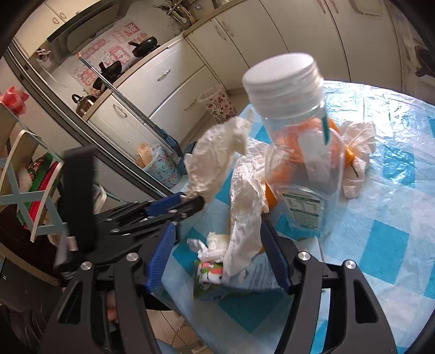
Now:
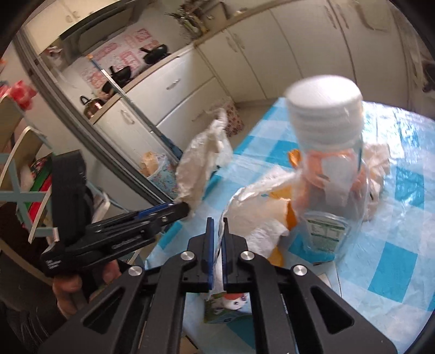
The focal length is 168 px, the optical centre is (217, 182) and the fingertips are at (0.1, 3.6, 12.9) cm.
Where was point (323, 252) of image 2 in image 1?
[308, 230]
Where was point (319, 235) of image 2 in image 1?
[298, 211]
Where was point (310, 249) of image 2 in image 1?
[294, 226]
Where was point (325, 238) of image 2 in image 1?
[305, 214]
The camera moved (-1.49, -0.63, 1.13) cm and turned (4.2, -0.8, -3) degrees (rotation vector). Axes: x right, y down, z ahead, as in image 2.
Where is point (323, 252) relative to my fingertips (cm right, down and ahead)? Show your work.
Same point in image 1: (308, 230)
Lens distortion: too large to triangulate
Depth ≈ 13.7 cm
Right of the camera ≈ 11.0 cm
Down from the camera ≈ 7.3 cm
From the fingertips = (right, down, depth) - fingertips = (11.0, 7.3, 13.7) - (0.1, 3.6, 12.9) = (10.9, 3.7, 0.8) cm
Between the fingers? no
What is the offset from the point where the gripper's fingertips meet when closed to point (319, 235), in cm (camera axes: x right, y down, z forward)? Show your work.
Same point in image 1: (298, 211)
Lens distortion: too large to triangulate
Depth ≈ 11.2 cm
Right of the camera ≈ 8.1 cm
Down from the camera ≈ 4.3 cm
From the fingertips = (right, down, depth) - fingertips = (8.1, 4.3, 11.2) - (0.1, 3.6, 12.9) = (8.0, 0.7, -1.7) cm
Between the fingers? no
